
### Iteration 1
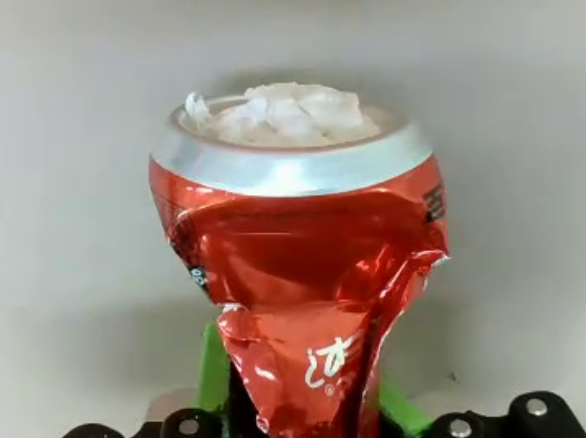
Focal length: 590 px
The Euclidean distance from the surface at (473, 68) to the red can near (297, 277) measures 8.3 cm.

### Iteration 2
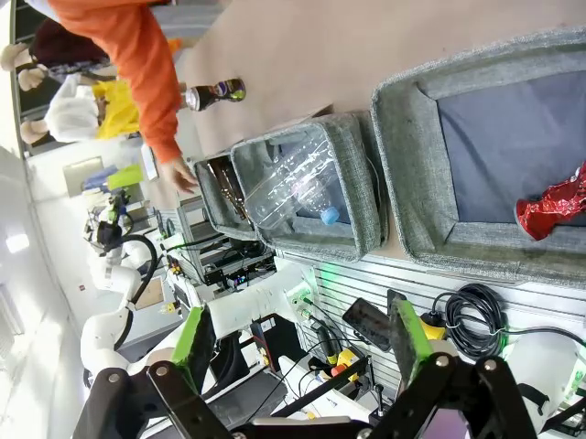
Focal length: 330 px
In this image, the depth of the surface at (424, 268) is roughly 66.2 cm.
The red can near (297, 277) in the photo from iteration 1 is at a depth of 10.8 cm.
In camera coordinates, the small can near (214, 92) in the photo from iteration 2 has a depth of 70.4 cm.
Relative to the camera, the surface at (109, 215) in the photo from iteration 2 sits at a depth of 104.4 cm.
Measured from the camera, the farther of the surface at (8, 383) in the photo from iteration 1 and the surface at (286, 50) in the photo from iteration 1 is the surface at (8, 383) in the photo from iteration 1.
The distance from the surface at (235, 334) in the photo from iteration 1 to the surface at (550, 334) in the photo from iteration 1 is 11.2 cm.
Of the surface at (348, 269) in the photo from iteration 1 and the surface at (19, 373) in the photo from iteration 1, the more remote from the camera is the surface at (19, 373) in the photo from iteration 1.
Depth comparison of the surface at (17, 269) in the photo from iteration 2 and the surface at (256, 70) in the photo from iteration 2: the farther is the surface at (17, 269) in the photo from iteration 2.
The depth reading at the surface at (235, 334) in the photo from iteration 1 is 10.8 cm.
